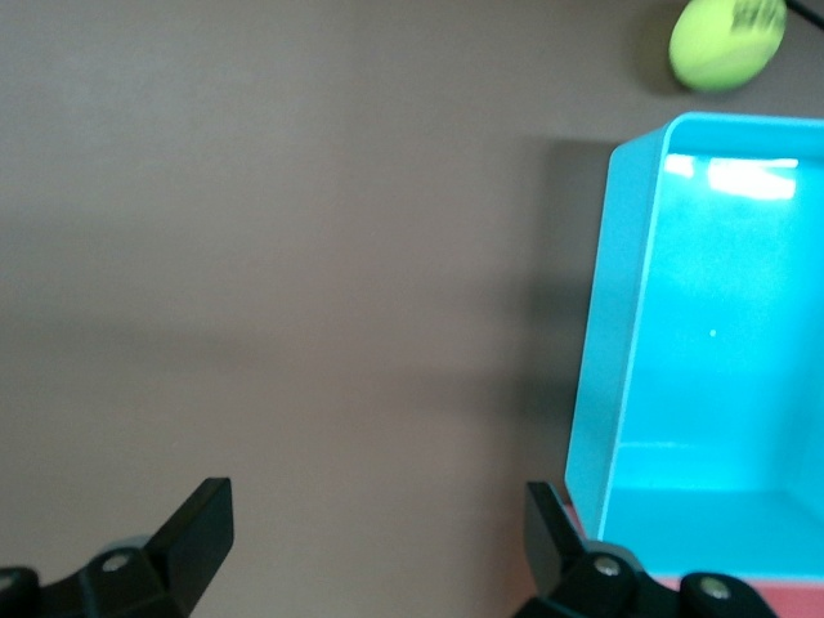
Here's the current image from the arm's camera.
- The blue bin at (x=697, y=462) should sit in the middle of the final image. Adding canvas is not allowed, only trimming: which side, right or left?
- Left
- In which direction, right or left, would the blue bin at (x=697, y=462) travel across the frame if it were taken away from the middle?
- Right
